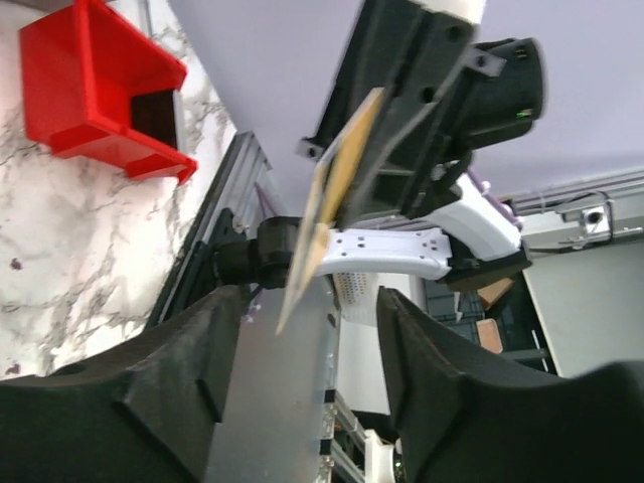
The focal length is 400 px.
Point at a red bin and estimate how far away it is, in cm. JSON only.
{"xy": [122, 81], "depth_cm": 43.0}
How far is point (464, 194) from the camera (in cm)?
39.0
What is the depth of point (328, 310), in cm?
103.0
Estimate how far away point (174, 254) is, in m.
0.489
